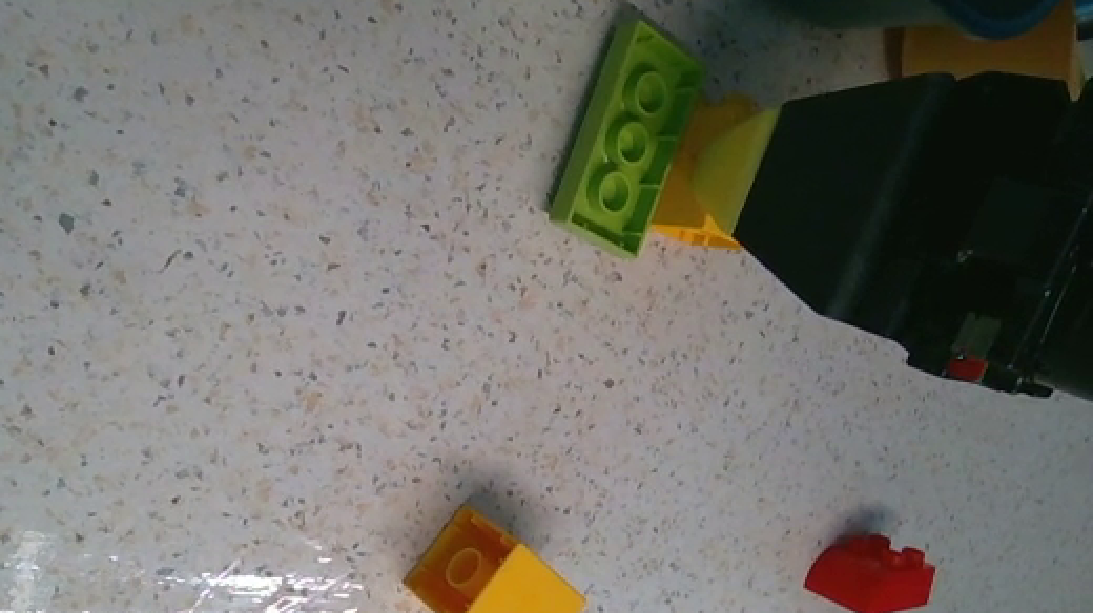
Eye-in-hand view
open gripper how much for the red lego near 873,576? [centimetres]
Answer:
My estimate is 5.0 centimetres.
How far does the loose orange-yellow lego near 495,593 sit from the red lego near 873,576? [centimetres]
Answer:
About 21.0 centimetres apart.
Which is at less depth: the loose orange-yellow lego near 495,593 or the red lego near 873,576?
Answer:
The closer one is the loose orange-yellow lego.
